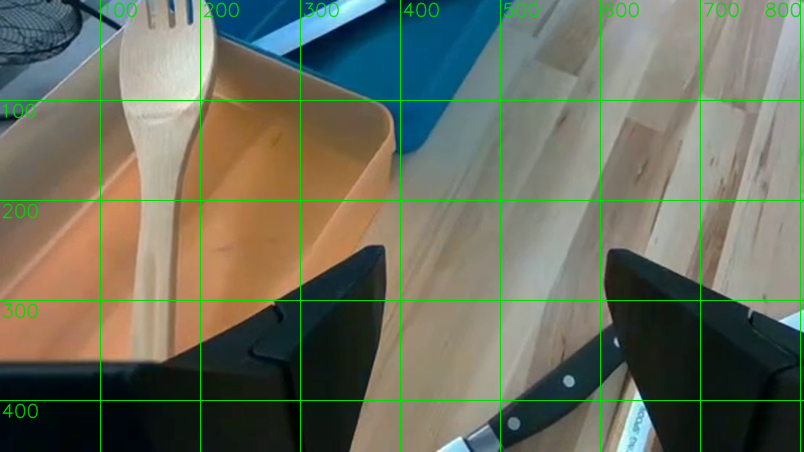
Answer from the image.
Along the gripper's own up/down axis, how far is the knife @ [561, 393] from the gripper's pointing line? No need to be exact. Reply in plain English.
Offset is 123mm down.
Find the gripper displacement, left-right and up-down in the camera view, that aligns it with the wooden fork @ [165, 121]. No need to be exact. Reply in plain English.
174mm to the left and 6mm up in the end effector's frame.
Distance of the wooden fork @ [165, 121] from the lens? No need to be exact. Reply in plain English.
261mm, roughly.
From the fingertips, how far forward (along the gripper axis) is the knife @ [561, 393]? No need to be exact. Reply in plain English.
About 96mm, forward only.
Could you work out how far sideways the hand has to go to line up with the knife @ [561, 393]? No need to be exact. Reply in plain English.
About 44mm to the right.
